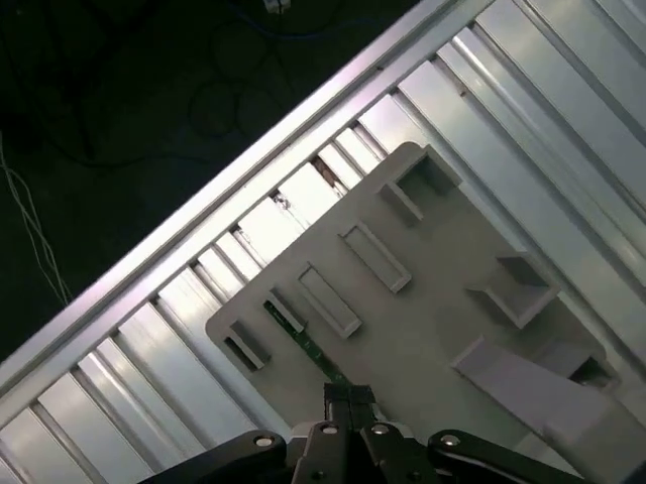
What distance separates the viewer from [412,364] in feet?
0.94

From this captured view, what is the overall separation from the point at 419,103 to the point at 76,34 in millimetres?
1240

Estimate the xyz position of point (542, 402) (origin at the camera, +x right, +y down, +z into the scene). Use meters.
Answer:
(0.098, 0.069, 0.175)

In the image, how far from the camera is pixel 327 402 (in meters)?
0.15

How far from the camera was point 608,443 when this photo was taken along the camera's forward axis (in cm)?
15.0

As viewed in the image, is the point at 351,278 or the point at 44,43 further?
the point at 44,43

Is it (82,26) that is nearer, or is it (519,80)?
(519,80)

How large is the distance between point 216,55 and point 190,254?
3.334 feet

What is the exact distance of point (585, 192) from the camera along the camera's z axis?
11.75 inches

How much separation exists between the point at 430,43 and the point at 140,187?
101.0 cm

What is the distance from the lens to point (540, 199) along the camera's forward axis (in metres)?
0.30

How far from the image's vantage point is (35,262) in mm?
1124

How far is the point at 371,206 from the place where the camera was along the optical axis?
0.29 metres

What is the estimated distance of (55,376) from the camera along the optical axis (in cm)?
29.7

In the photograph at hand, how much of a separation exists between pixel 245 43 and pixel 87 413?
1.09 meters

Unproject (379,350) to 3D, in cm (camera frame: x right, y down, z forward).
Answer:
(4.2, 7.4, 28.8)

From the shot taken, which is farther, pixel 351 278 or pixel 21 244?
pixel 21 244

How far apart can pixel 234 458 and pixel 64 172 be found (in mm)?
1278

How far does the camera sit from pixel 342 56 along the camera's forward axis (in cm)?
113.0

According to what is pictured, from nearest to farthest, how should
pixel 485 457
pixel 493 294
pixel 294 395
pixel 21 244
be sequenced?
pixel 485 457, pixel 493 294, pixel 294 395, pixel 21 244

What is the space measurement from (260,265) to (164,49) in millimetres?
1089

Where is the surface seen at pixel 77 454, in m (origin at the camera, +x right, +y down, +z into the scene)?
(-0.184, 0.156, 0.298)

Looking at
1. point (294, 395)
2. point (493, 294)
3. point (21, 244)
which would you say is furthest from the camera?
point (21, 244)
